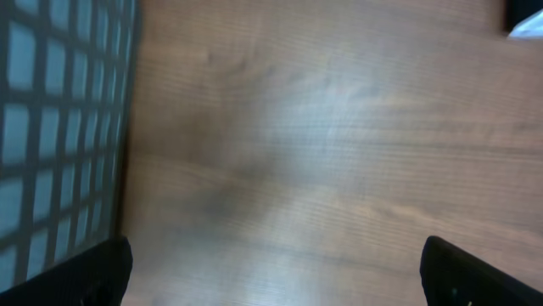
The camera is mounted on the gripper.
How far does the spot at pixel column 237, row 55 lie from the point of view of this shot? -> 29 cm.
which is deeper the spot at pixel column 64, row 104 or the spot at pixel column 501, row 240 -> The spot at pixel column 501, row 240.
Check if the spot at pixel column 401, row 122 is closer to camera than the spot at pixel column 427, row 269. -> No.
I want to know how far the spot at pixel column 169, row 257 is from the camera. -> 31 cm.
What depth does the camera see the spot at pixel column 511, row 116 at? -> 31 cm.
